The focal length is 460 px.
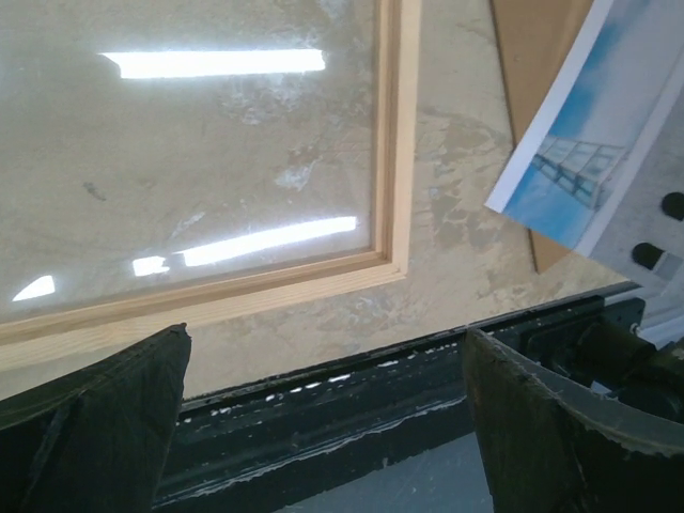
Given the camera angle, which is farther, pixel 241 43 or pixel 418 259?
pixel 418 259

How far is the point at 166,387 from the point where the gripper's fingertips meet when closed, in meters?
0.050

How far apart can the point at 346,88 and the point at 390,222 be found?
0.298 ft

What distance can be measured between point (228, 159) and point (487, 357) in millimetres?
196

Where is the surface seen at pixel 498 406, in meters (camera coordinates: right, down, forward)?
(0.038, 0.036, 0.110)

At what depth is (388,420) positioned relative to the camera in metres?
0.401

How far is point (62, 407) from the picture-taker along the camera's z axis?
0.081 metres

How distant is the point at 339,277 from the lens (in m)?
0.303

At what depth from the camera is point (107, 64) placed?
22.3 cm

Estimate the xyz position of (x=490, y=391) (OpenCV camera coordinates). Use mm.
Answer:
(38, 35, 117)

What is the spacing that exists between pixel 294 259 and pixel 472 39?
0.194m

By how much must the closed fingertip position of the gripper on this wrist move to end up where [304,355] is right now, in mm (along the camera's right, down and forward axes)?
(-23, 46, 186)

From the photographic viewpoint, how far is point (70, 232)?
0.239 meters

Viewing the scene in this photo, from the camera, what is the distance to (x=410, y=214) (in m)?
0.312

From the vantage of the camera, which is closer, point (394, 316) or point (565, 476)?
point (565, 476)

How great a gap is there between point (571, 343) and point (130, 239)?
43.6 cm

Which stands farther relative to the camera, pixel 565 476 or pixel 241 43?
pixel 241 43

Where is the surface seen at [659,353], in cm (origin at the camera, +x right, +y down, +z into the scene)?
(29.1, 8.8, 40.9)

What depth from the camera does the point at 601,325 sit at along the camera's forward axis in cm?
47.9

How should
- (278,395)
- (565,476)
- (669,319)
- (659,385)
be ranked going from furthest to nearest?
(669,319), (659,385), (278,395), (565,476)

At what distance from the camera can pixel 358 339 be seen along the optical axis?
13.92 inches

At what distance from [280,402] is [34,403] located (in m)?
0.272

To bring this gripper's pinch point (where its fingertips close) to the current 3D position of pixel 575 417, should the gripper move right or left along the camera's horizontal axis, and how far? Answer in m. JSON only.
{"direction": "right", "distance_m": 0.045}

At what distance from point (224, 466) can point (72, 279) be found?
0.177 metres

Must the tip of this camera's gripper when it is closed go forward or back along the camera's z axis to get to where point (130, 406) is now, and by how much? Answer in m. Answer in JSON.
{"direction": "back", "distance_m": 0.043}

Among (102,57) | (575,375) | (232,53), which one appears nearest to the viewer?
(102,57)

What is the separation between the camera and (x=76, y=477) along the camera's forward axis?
3.30 inches
